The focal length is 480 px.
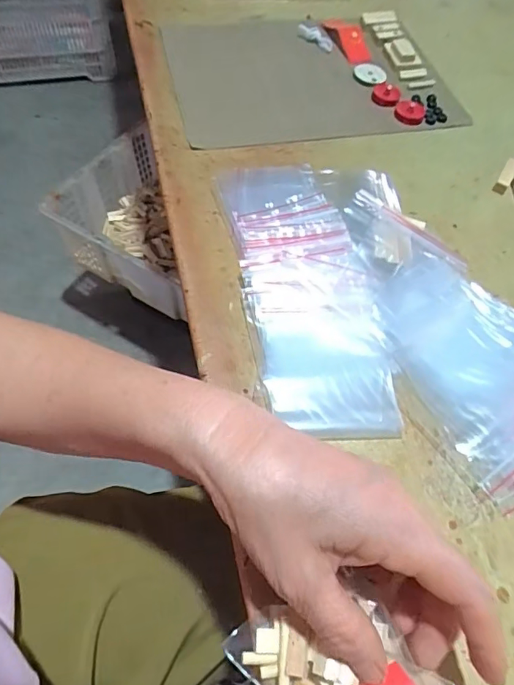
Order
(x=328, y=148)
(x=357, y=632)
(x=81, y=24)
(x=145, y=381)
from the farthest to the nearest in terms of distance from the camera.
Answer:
(x=81, y=24), (x=328, y=148), (x=145, y=381), (x=357, y=632)

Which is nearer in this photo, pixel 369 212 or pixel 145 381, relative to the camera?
pixel 145 381

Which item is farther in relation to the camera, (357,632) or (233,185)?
(233,185)

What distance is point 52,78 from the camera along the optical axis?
199.4 centimetres

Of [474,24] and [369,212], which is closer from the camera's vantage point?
[369,212]

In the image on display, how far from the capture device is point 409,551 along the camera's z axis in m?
0.19

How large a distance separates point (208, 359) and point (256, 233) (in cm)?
11.7

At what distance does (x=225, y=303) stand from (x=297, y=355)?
0.07 meters

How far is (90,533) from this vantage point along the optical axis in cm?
38.4

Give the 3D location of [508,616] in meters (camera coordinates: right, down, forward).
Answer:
(0.136, 0.148, 0.260)

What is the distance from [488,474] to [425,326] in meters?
0.11

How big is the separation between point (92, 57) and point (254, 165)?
6.266 ft

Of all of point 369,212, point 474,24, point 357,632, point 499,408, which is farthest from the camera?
point 474,24

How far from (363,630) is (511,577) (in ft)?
0.38

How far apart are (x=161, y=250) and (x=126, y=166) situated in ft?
0.81

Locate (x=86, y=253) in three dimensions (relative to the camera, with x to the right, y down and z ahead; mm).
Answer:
(-380, -199, 1070)

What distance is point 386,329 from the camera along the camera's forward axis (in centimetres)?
33.4

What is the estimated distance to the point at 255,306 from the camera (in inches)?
13.60

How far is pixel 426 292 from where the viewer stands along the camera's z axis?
35.4cm

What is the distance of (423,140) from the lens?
47.3 cm

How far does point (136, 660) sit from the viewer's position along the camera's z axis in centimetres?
36.2

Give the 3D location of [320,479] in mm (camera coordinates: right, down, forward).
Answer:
(27, 58, 205)

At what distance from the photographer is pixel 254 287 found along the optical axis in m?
0.35
